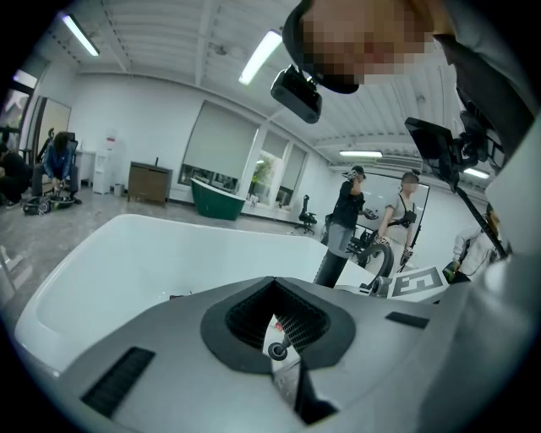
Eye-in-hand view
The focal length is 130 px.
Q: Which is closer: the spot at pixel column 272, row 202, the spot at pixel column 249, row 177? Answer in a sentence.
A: Looking at the spot at pixel column 272, row 202 and the spot at pixel column 249, row 177, the camera sits closer to the spot at pixel column 249, row 177.
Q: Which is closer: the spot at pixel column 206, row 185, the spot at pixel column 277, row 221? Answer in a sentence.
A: Looking at the spot at pixel column 206, row 185 and the spot at pixel column 277, row 221, the camera sits closer to the spot at pixel column 206, row 185.
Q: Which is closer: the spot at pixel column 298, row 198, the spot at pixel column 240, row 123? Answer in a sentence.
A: Looking at the spot at pixel column 298, row 198 and the spot at pixel column 240, row 123, the camera sits closer to the spot at pixel column 240, row 123.
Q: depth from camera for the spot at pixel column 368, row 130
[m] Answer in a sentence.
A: From where the picture was taken, the spot at pixel column 368, row 130 is about 2.05 m away.
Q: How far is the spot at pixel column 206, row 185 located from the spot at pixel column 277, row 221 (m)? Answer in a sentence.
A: The straight-line distance between the spot at pixel column 206, row 185 and the spot at pixel column 277, row 221 is 2.34 m.
